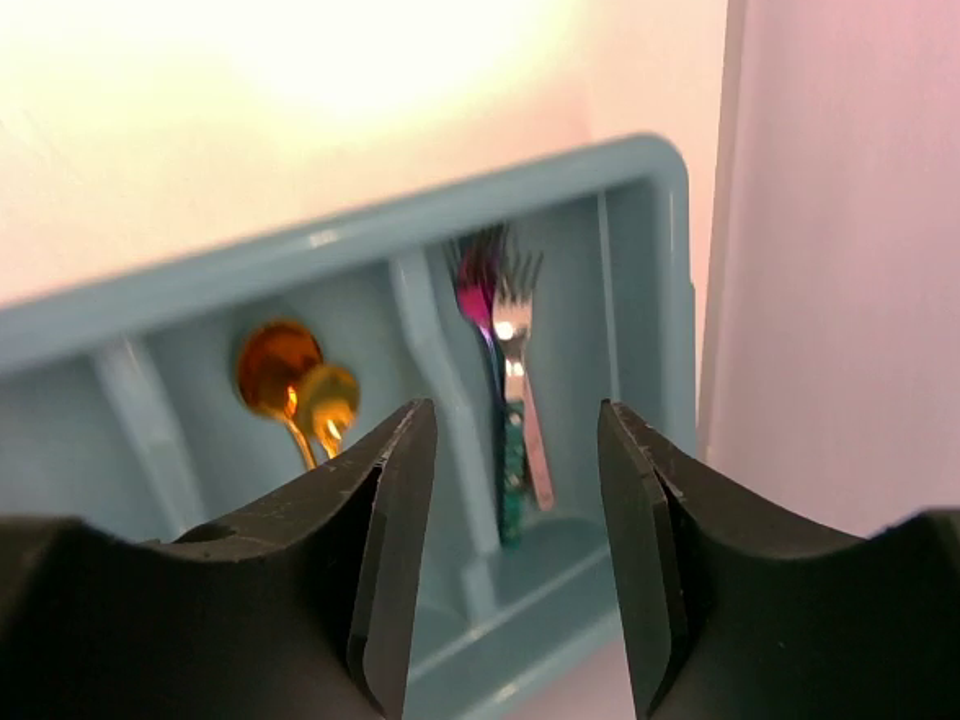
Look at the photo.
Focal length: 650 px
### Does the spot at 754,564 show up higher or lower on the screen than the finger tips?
lower

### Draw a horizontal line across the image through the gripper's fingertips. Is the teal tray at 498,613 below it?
yes

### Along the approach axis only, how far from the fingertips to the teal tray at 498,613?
43 millimetres

